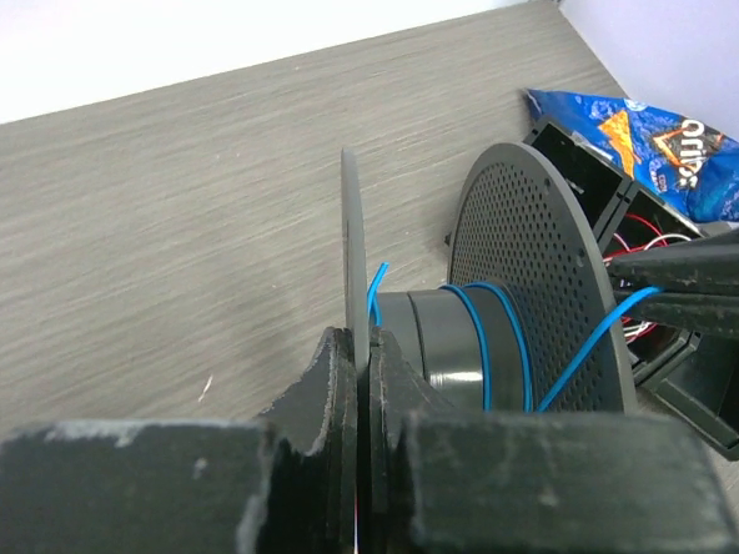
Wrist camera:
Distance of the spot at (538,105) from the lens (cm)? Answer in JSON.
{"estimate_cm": 62.8}
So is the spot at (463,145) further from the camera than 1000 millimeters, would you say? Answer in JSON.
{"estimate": false}
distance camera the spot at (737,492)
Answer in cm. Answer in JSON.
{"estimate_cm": 49.7}
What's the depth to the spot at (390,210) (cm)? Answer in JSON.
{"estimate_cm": 53.8}
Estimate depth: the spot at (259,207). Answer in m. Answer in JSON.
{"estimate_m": 0.506}
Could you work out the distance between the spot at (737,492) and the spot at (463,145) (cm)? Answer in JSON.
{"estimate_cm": 47.6}
